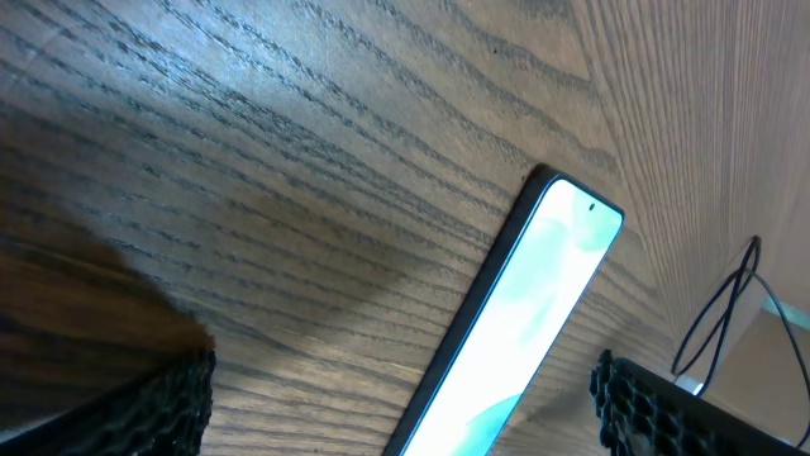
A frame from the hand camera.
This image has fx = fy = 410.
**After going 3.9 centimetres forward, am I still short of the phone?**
Yes.

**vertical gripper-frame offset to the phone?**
Up: 0.5 centimetres.

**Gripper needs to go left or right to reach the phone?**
Right.

